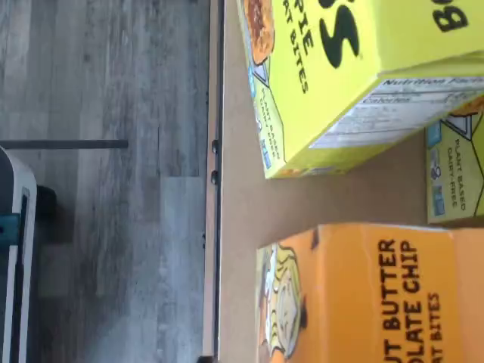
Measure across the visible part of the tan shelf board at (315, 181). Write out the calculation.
Physical size ≈ 12.5 cm
Opposite edges: (222, 181), (425, 183)
Size in the image = √((425 - 222)² + (183 - 181)²) = 203 px
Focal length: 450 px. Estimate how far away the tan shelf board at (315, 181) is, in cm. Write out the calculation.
Depth = focal length · physical size / size in the image = 450 · 12.5 / 203 = 27.7 cm
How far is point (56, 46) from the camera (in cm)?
102.2
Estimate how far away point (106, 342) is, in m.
0.919
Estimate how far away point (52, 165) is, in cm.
97.2
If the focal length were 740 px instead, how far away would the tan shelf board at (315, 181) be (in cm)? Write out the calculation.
Depth = focal length · physical size / size in the image = 740 · 12.5 / 203 = 45.6 cm
